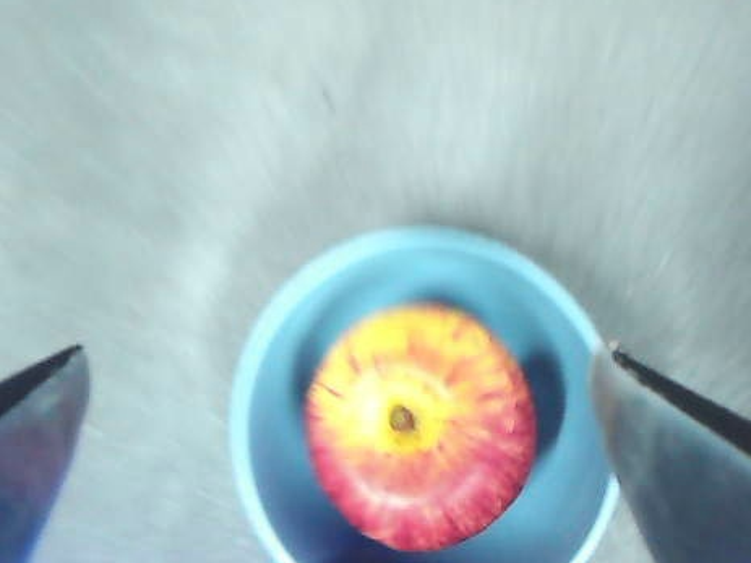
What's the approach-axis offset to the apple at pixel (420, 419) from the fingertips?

~6.9cm

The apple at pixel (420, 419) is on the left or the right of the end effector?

right

